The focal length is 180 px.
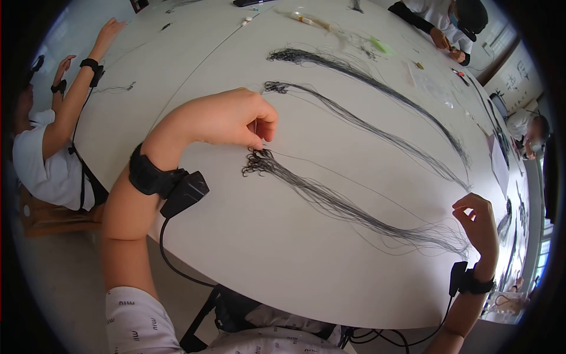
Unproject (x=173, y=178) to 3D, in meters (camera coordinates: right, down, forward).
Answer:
(-0.119, 0.000, 0.171)

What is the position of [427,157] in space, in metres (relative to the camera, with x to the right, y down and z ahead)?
(0.272, -0.037, 0.257)

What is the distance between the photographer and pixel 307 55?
11.59 inches

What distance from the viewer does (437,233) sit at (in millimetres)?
225

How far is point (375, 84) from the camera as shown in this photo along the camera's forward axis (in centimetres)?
28.6

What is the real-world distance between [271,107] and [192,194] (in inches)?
5.15

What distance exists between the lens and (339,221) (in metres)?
0.226

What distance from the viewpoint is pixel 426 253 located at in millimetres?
213

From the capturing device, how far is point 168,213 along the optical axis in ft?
0.606

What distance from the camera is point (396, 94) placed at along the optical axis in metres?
0.285

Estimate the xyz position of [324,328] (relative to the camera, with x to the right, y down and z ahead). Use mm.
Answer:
(82, 298, 256)

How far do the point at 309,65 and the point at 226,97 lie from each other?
213mm

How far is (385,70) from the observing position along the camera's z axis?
0.301 metres

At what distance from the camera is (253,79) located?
27.5cm

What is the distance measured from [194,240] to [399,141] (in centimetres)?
35.5
